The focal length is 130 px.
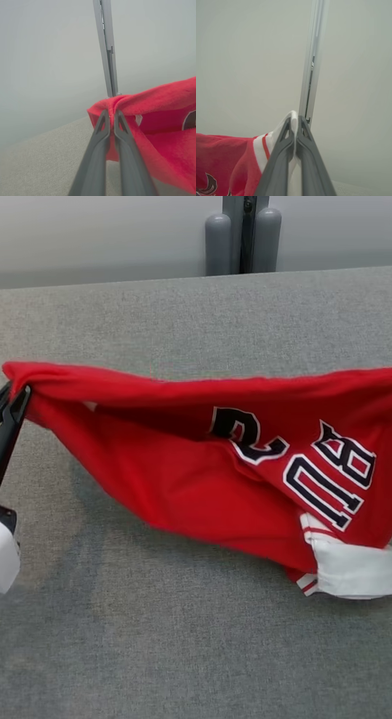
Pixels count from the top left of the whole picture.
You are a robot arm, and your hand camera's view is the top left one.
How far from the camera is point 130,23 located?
620 mm

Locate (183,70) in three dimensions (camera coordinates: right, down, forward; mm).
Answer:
(593, -190, 863)

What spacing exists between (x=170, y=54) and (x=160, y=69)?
10.3 cm

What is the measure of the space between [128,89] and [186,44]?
1.521 feet

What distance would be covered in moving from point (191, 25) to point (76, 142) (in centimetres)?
88.4

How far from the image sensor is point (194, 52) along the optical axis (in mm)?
820

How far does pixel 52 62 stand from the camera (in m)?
0.590

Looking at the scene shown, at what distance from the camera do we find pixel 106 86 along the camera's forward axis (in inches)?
28.80

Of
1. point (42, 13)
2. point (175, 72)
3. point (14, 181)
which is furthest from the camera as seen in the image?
point (175, 72)

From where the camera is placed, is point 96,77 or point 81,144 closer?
point 81,144

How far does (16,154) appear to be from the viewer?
1.206ft

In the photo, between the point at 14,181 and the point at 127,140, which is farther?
the point at 14,181

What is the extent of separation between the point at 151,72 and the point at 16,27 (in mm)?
681

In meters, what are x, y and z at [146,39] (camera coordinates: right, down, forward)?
(0.250, -0.305, 0.678)

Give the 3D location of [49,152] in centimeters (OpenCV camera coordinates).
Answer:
(-12.3, 14.0, 34.6)

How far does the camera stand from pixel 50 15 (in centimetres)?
51.7

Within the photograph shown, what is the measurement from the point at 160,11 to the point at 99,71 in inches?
16.65

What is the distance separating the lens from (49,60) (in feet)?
1.913

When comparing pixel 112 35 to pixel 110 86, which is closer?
pixel 112 35

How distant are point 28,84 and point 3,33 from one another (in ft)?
0.655

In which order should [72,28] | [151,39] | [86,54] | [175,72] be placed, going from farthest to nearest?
[175,72]
[151,39]
[86,54]
[72,28]

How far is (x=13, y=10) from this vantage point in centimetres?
47.8

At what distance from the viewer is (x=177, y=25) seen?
695 mm
